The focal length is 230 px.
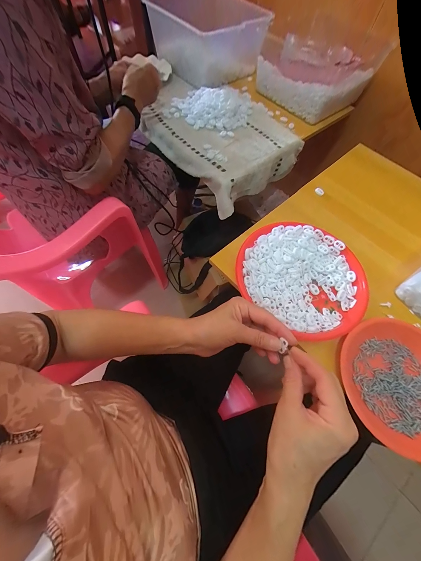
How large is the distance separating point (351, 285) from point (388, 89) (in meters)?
0.66

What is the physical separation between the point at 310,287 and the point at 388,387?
0.635 feet

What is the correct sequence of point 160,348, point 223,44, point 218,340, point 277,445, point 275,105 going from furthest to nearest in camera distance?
point 275,105 → point 223,44 → point 160,348 → point 218,340 → point 277,445

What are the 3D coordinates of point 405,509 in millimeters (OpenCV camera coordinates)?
(579, 681, 668)

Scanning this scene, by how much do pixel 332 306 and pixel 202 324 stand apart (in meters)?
0.27

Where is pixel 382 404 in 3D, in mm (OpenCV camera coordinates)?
(265, 192, 348)

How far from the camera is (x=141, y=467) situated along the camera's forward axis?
9.76 inches

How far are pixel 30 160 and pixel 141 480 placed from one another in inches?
19.98

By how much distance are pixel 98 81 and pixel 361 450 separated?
38.43 inches

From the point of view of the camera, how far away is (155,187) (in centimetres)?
63.0

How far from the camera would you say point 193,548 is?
0.803ft

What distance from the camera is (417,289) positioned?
39.0 cm

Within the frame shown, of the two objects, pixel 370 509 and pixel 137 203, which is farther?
pixel 370 509

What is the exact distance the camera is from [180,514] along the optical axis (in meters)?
0.25

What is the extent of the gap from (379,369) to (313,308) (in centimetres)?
13.8

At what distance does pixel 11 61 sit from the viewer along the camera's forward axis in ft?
0.89

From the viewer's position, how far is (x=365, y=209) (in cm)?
54.3

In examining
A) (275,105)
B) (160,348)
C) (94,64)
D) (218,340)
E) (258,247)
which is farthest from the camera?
(94,64)

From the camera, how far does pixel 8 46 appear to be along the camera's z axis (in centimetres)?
26.0

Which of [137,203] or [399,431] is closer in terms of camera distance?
[399,431]

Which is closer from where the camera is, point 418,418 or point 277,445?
point 277,445

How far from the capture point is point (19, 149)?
0.37 m

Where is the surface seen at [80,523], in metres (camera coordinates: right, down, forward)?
(-0.094, 0.175, 0.162)
